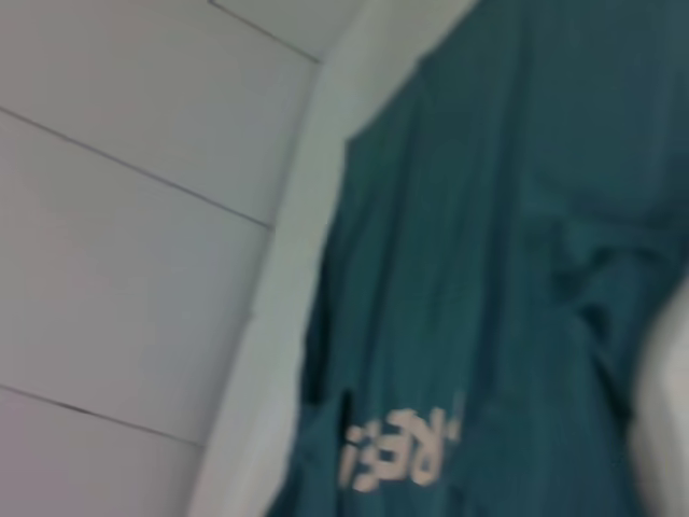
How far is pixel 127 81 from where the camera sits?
3.699ft

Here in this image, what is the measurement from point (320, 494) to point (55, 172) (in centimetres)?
72.7

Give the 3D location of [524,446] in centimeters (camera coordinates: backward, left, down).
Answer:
(-36.2, -9.6, 10.2)

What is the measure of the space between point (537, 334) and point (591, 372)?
52mm

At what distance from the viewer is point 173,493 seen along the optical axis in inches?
38.93

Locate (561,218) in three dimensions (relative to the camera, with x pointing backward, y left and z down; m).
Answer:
(-0.422, -0.136, -0.028)

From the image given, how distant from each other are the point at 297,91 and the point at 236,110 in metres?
0.143

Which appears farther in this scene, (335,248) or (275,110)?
(275,110)

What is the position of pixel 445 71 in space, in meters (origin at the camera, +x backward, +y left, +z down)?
(-0.707, -0.102, -0.205)

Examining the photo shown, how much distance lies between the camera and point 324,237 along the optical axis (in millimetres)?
830

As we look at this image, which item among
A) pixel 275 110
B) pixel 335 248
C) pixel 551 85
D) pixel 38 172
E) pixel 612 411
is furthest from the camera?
pixel 275 110

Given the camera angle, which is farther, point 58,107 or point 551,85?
point 58,107

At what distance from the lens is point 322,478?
22.23 inches

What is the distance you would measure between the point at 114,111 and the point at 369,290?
67.5cm

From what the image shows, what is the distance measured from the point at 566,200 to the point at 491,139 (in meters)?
0.143

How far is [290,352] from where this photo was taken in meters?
0.811

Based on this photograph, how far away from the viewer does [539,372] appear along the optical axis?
379 millimetres

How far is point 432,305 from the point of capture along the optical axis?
526 mm

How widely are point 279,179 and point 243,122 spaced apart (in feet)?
0.406

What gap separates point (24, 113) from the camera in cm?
103.3

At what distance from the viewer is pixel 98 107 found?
1091 millimetres

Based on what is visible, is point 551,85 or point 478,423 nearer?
point 478,423

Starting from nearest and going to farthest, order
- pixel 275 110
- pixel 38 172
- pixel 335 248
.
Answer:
pixel 335 248, pixel 38 172, pixel 275 110
